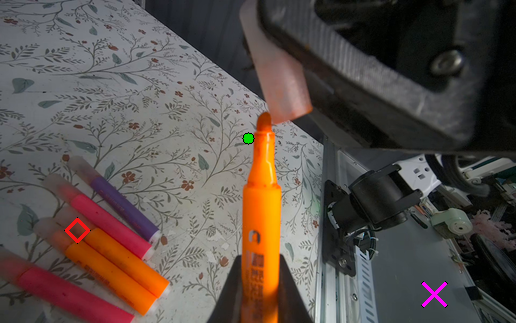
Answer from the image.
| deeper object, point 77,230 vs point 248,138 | point 248,138 |
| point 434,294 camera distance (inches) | 16.6 |
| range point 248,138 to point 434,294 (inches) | 21.6 |
